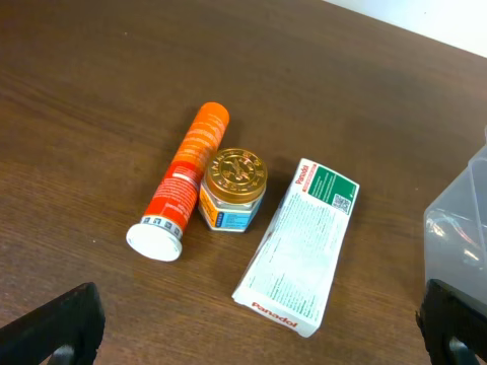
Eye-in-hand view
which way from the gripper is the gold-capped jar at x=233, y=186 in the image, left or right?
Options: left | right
left
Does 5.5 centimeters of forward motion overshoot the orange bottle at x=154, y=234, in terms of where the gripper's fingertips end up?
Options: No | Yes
No
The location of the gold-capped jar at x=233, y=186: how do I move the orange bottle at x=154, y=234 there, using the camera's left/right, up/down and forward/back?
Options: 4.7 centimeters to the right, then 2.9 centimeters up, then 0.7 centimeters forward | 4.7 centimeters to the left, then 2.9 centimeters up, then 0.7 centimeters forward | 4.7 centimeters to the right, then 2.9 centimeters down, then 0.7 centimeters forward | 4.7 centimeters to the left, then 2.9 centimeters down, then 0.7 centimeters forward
4.7 centimeters to the right, then 2.9 centimeters up, then 0.7 centimeters forward
